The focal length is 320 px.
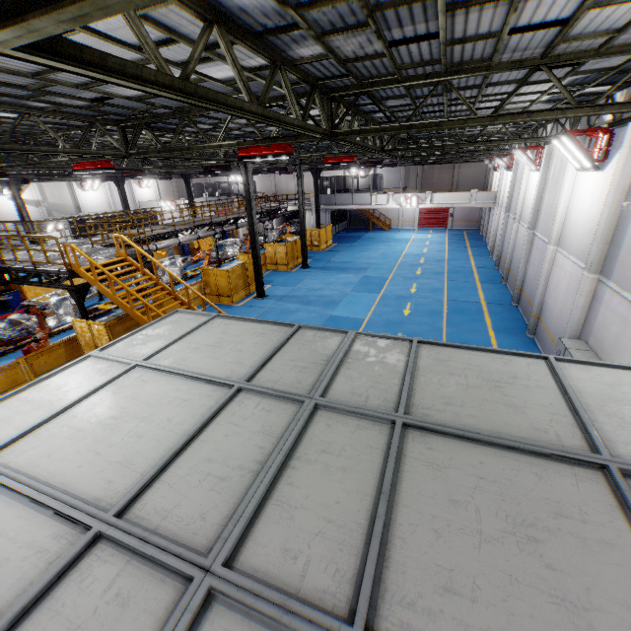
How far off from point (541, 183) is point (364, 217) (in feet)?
106

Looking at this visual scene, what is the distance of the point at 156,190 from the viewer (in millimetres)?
47719

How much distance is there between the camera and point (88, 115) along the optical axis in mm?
9898

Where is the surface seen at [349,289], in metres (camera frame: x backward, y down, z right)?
(-21.56, -1.79, 2.32)

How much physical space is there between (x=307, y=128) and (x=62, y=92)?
19.3ft

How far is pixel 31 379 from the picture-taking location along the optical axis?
11852 millimetres

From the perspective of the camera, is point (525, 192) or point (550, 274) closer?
point (550, 274)

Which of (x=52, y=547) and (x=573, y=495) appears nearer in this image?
(x=52, y=547)

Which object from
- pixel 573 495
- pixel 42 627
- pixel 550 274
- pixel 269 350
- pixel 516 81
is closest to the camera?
pixel 42 627

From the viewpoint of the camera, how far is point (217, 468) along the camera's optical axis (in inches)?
121

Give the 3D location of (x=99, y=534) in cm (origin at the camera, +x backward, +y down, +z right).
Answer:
(-254, 177, -174)

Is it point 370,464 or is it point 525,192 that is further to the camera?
point 525,192

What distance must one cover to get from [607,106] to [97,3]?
9.04 m

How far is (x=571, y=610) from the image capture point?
1.98 m

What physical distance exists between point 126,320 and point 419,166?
40.3 meters

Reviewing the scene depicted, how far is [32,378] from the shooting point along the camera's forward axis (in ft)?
39.0

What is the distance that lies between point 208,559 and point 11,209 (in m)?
44.3

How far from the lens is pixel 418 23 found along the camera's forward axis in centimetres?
489

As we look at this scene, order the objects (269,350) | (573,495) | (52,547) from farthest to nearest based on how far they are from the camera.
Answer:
(269,350) > (573,495) > (52,547)

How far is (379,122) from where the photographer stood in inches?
545

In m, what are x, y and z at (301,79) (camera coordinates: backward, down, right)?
(-6.77, -5.07, -0.31)

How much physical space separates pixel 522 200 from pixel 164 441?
74.0 feet

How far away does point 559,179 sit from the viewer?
1327 centimetres
